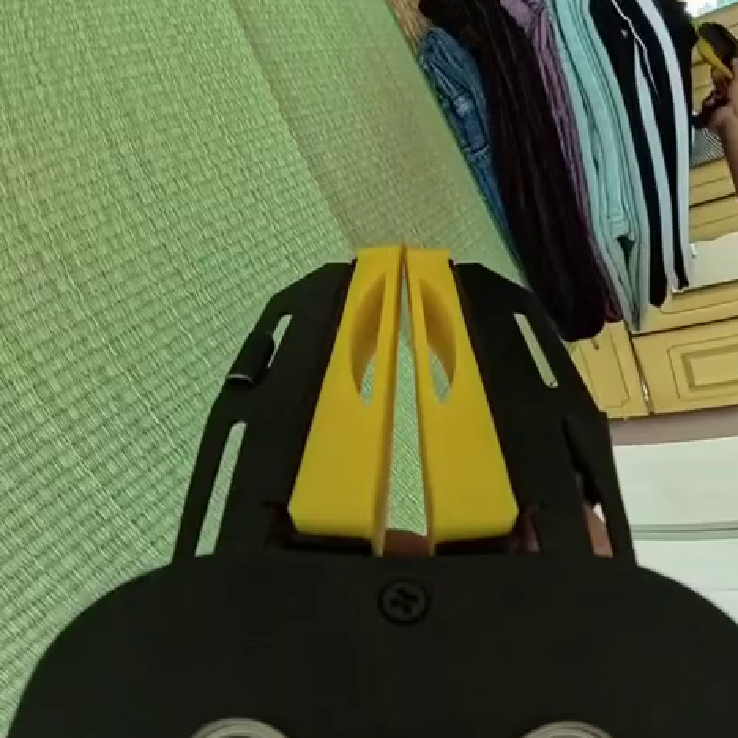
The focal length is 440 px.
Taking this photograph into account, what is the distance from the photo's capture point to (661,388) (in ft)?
4.927

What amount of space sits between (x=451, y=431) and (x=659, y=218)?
1.562 feet

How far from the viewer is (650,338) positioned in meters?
1.388

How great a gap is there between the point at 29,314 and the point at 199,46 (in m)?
0.205

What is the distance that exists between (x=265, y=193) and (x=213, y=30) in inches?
5.09

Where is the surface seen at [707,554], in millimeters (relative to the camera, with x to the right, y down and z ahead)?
(1544, 978, 1662)

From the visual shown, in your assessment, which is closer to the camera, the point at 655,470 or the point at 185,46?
the point at 185,46

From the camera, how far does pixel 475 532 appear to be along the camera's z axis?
2.66 inches

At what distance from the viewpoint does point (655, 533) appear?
181.4 cm

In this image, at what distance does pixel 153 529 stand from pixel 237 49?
0.314 metres

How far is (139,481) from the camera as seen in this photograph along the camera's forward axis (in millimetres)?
217

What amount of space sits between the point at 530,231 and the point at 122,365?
1.390 feet

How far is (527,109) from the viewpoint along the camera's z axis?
0.380 meters

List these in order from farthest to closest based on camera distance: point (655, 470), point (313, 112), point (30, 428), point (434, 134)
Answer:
point (655, 470) → point (434, 134) → point (313, 112) → point (30, 428)

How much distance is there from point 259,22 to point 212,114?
0.104m

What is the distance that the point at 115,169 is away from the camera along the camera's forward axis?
20.6cm

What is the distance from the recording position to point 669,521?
173.3 centimetres

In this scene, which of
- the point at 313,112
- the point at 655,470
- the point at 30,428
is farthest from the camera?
the point at 655,470

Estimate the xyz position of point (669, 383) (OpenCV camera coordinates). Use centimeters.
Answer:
(113.8, 10.9, 147.1)

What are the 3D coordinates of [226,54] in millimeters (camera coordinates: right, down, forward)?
(-106, -213, 249)

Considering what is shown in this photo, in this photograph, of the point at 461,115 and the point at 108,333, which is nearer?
the point at 108,333

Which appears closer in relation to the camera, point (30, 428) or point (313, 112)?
point (30, 428)

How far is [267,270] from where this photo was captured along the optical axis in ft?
0.910
